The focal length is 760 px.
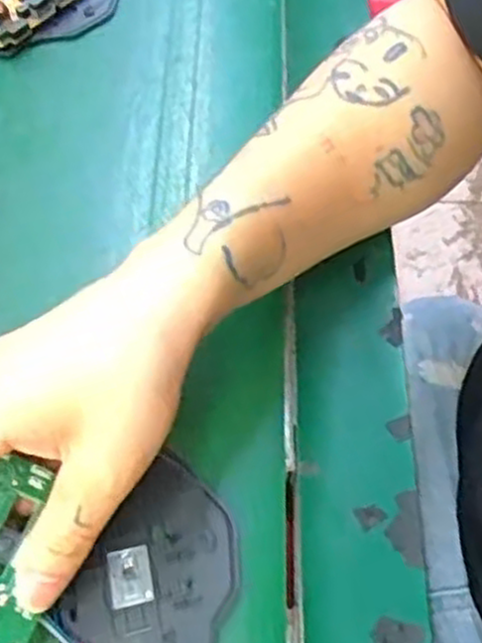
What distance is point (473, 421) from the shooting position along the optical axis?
471 mm

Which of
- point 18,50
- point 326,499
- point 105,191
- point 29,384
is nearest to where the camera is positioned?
point 29,384

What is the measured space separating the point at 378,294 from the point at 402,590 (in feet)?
0.441

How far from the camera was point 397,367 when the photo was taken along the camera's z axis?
34.7 centimetres

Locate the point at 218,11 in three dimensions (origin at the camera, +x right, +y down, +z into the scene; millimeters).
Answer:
(-14, -195, 467)

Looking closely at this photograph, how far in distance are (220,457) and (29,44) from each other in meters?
0.282

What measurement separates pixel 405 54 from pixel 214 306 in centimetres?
15.4

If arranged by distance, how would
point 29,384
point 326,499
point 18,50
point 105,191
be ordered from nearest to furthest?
point 29,384
point 326,499
point 105,191
point 18,50

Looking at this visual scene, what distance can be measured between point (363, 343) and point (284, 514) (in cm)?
8.7

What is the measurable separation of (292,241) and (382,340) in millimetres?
73

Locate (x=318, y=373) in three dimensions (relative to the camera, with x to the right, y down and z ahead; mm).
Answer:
(37, 24, 353)

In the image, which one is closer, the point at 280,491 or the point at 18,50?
the point at 280,491

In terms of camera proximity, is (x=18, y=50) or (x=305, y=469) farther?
(x=18, y=50)

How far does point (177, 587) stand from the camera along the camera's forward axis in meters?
0.310

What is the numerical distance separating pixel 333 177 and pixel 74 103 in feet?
0.624

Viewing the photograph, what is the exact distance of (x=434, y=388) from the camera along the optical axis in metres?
0.503

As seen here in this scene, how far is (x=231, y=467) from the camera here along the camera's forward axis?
0.337 metres

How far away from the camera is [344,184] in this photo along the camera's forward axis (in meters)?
0.323

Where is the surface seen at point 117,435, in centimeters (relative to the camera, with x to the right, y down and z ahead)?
(-4.2, 3.9, 26.4)

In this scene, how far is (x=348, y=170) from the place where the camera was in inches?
12.73

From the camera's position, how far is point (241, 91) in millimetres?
438

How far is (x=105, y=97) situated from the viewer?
43.8 centimetres

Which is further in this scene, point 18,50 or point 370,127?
point 18,50
